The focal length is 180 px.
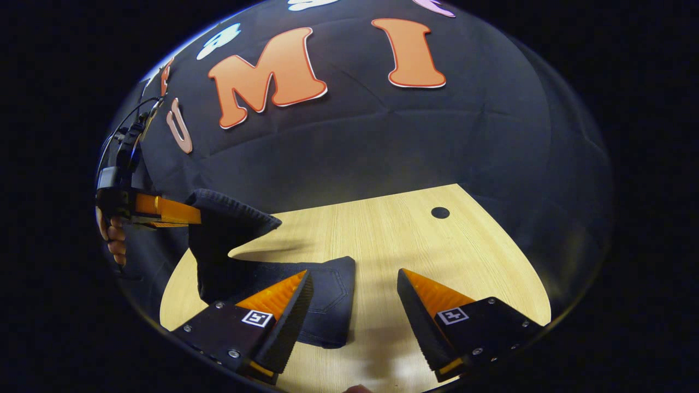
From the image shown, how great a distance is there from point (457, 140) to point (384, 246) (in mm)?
397

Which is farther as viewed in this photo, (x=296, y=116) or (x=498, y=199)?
(x=498, y=199)

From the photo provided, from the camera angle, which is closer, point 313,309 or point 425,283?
point 425,283

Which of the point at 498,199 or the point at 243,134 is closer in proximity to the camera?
the point at 243,134

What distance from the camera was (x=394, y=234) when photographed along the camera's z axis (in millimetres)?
409

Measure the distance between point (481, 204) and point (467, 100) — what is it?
0.427 metres

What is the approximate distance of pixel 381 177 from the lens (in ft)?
1.685

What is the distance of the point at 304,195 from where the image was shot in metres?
0.564

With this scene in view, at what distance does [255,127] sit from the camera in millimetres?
403

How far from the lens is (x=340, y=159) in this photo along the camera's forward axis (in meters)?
0.474

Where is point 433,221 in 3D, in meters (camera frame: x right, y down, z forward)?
(0.212, 0.059, 0.409)

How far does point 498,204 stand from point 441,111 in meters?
0.472

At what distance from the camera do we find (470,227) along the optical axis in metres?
0.356

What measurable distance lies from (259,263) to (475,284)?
0.484 meters

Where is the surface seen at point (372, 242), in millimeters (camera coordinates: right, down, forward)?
(51, 112, 405)

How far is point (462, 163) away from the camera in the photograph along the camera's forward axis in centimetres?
46.5

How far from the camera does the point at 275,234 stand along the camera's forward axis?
0.511m
